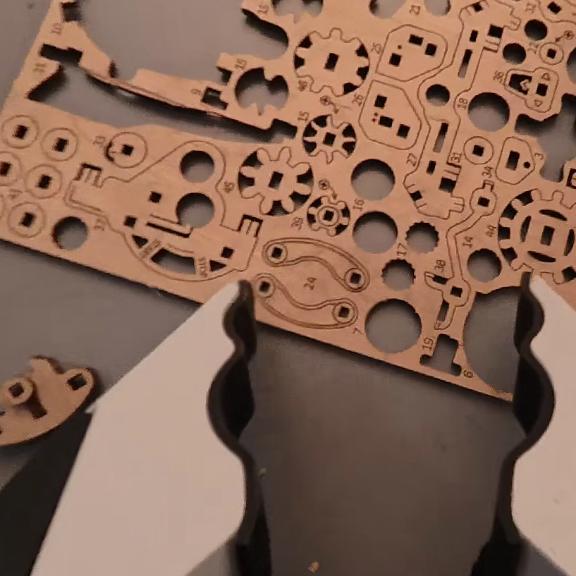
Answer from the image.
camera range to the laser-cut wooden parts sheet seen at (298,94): 18 cm
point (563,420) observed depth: 8 cm
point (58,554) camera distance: 7 cm
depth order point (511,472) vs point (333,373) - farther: point (333,373)
